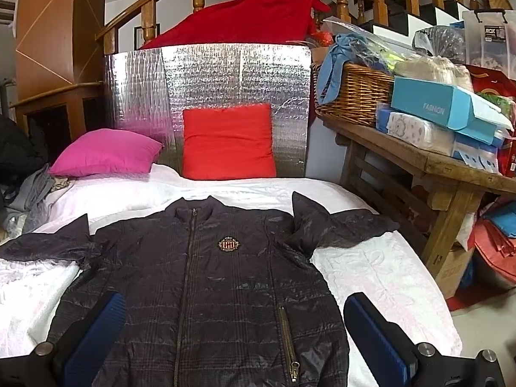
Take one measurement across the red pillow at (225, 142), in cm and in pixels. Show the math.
True size ≈ 40.3 cm
Endpoints: (183, 144), (272, 140)
Size in the image = √((272 − 183)² + (144 − 140)²) = 89 px
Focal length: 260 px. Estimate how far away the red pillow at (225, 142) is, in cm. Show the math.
Distance from the camera = focal length × true size / size in the image = 260 × 40.3 / 89 = 117.7 cm
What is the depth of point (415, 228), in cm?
75.6
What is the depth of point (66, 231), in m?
0.576
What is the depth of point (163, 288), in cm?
46.7
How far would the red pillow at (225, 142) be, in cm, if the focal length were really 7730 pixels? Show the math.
Distance from the camera = focal length × true size / size in the image = 7730 × 40.3 / 89 = 3500.2 cm
